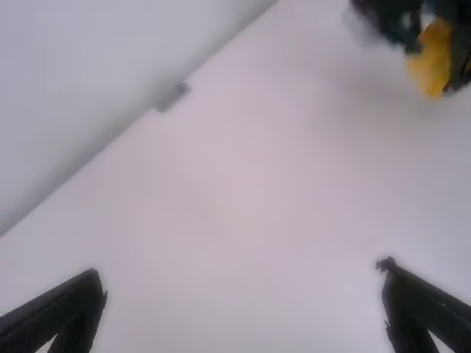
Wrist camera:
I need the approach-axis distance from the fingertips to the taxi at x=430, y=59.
Around 23.0 cm forward.
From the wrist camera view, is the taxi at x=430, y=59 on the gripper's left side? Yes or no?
No
